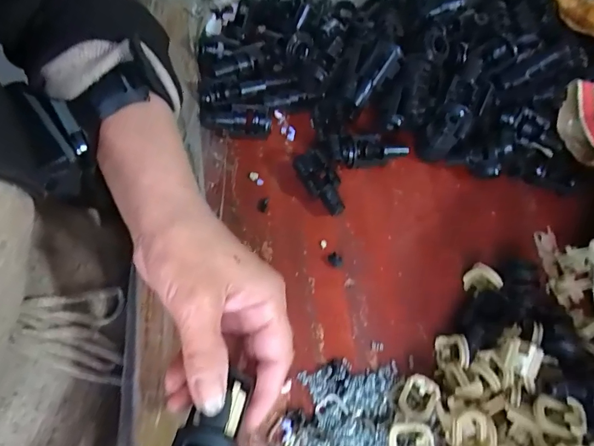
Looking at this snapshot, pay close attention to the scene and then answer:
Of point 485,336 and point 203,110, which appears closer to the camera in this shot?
point 485,336

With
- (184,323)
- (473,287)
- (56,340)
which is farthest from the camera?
(473,287)

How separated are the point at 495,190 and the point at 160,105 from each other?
0.284 meters

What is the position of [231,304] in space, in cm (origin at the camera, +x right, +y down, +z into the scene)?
(-3.3, 4.1, 20.6)

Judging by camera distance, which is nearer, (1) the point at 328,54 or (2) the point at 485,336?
(2) the point at 485,336

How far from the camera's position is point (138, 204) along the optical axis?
20.7 cm

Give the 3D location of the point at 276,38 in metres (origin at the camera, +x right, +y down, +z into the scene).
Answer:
(-0.018, -0.157, 0.351)

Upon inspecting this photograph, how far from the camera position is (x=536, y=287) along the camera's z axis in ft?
0.982

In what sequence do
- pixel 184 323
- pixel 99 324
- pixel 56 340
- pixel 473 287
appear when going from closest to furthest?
pixel 184 323, pixel 56 340, pixel 99 324, pixel 473 287

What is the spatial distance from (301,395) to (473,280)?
153mm

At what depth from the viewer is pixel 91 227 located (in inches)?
11.64

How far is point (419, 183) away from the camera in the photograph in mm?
350

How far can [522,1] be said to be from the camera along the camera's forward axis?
0.392m

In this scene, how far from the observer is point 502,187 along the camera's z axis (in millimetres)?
362

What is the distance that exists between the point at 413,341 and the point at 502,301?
0.069m

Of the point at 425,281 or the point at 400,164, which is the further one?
the point at 400,164

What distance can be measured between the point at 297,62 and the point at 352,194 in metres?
0.120

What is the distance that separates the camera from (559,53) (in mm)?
335

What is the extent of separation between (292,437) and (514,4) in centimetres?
42.5

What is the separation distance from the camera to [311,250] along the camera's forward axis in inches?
12.33

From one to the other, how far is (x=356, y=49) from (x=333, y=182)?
0.382 feet

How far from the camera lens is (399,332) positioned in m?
0.296

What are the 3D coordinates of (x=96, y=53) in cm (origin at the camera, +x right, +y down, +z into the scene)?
(-10.4, -8.8, 21.5)
